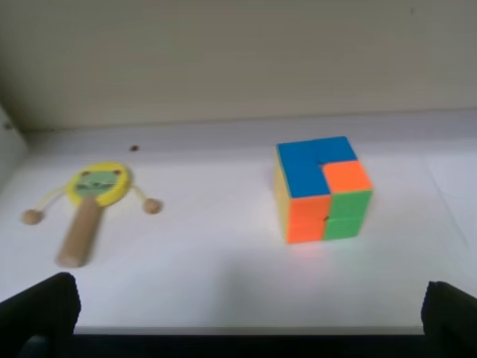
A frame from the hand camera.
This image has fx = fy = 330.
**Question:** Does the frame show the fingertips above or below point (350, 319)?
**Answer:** above

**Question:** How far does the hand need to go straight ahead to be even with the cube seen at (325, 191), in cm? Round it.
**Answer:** ~10 centimeters

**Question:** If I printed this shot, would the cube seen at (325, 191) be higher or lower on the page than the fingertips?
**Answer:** higher

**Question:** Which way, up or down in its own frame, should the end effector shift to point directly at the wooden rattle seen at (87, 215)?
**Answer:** down

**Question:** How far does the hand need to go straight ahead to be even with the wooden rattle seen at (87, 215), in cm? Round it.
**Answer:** ~13 centimeters

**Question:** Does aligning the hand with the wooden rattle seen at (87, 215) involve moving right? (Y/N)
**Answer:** N

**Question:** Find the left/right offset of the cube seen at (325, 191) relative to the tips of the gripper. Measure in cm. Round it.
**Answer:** right by 5 centimeters

